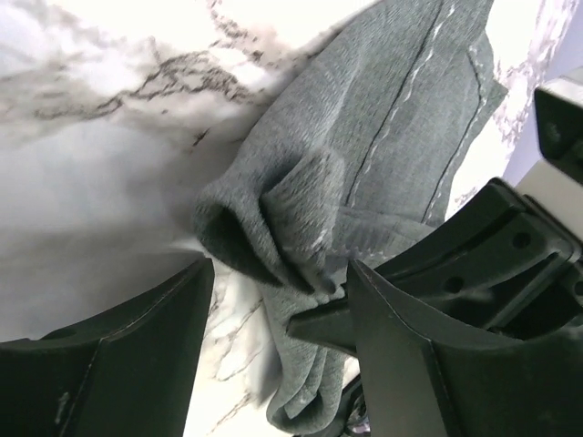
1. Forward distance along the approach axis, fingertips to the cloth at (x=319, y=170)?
0.5 centimetres
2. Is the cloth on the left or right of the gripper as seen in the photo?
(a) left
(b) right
(b) right
